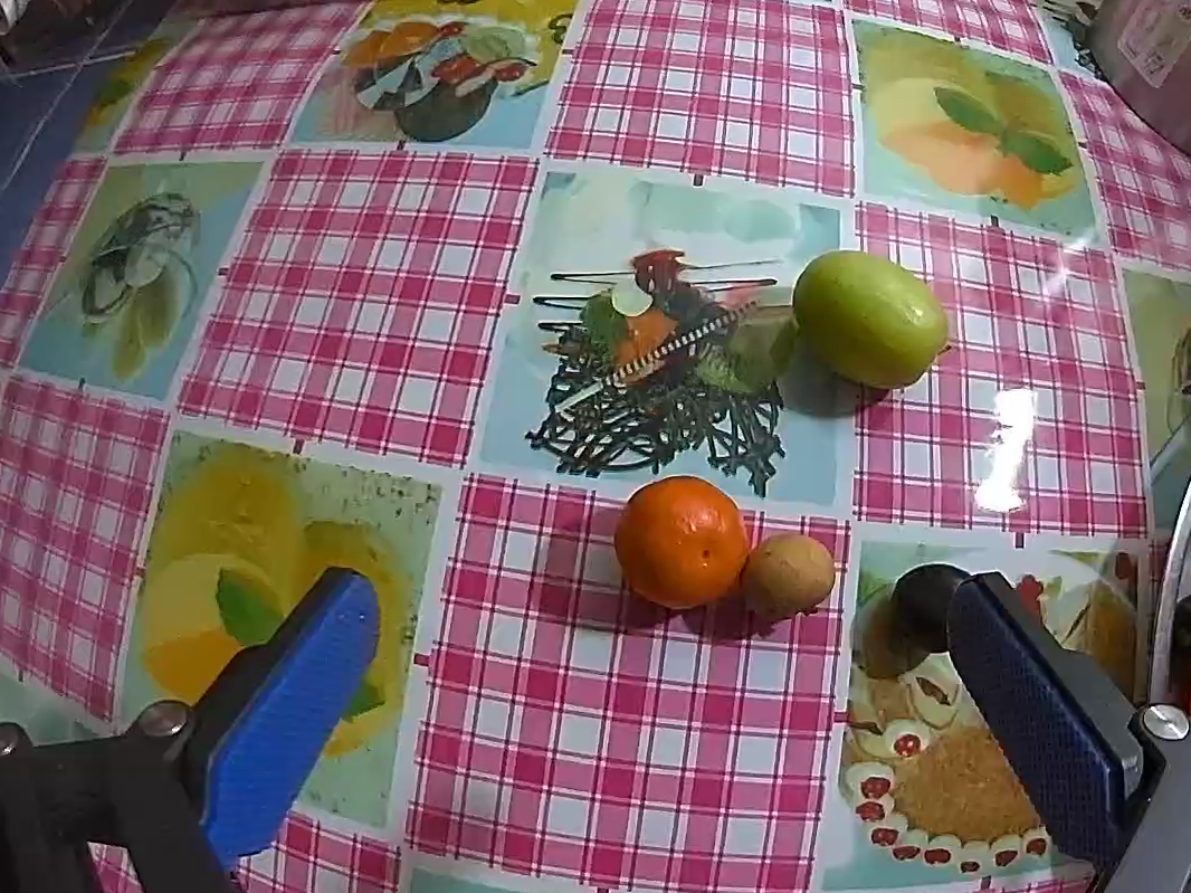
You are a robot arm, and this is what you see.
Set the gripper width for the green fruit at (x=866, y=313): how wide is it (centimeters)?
5 centimeters
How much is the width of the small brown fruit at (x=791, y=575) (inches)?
1 inch
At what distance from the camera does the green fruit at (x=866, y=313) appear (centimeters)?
19 centimeters
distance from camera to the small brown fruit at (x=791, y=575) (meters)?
0.18 meters
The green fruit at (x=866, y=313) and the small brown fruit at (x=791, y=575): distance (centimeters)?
8 centimeters
